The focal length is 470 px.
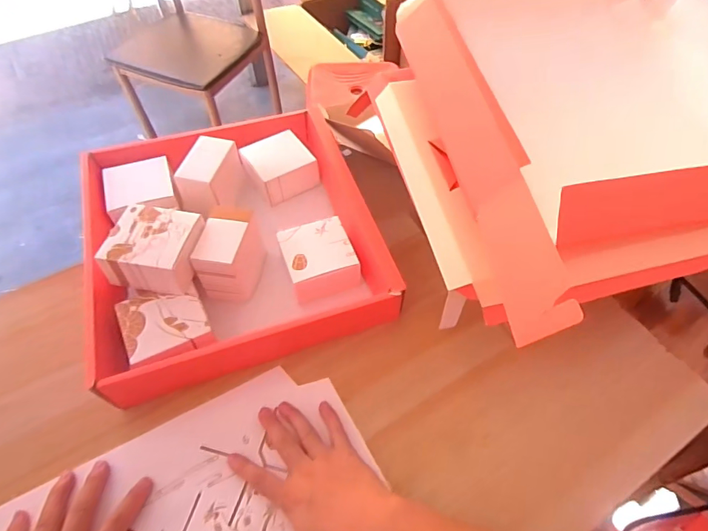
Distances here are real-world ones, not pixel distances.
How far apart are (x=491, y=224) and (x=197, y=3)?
260.0 cm

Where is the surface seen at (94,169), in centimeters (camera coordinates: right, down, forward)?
(-36.2, -13.5, 69.5)

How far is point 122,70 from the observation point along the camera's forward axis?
147.6cm

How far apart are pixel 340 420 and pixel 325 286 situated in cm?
17.0

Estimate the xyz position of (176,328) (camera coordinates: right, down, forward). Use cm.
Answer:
(-20.0, 7.1, 55.3)

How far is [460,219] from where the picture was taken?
0.515 metres

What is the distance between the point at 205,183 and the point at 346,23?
1679 mm

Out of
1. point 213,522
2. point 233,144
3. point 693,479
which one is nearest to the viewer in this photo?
point 213,522

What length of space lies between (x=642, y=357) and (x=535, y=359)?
135 mm

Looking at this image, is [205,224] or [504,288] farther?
[205,224]

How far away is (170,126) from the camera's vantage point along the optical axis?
1.742 m

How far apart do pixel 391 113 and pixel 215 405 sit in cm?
42.9

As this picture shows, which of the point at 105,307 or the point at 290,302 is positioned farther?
the point at 290,302

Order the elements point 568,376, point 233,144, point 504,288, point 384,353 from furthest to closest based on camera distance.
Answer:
point 233,144, point 384,353, point 568,376, point 504,288

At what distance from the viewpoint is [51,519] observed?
473 millimetres

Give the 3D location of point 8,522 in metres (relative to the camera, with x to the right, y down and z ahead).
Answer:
(-0.331, 0.247, 0.482)

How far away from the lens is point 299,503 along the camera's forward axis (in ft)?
1.524

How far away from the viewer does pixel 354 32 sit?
6.638 feet

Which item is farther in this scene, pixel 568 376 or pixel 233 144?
pixel 233 144

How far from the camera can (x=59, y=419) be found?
0.542 meters

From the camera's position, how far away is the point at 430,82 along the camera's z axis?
584 millimetres

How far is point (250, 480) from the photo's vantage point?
0.487 meters

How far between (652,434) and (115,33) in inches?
102.20
